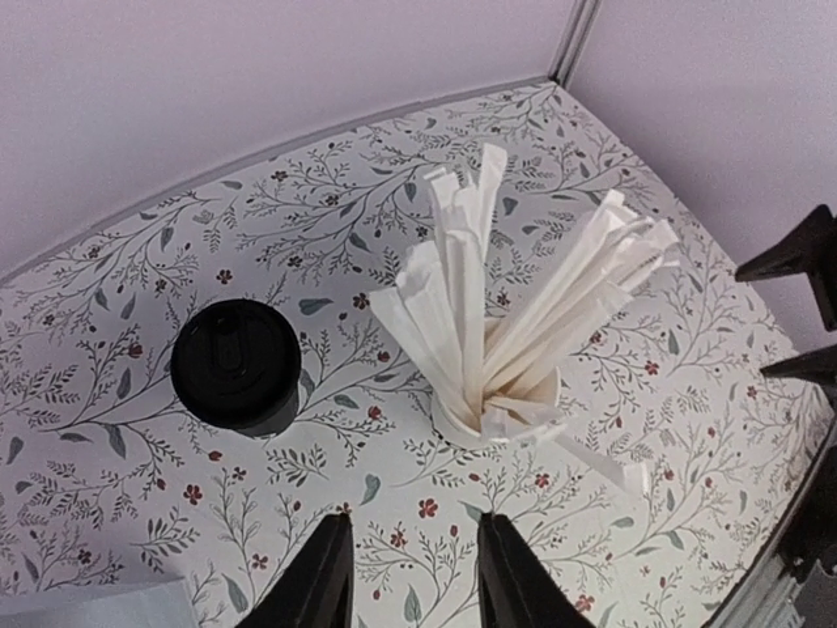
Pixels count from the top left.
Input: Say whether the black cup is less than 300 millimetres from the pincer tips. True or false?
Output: true
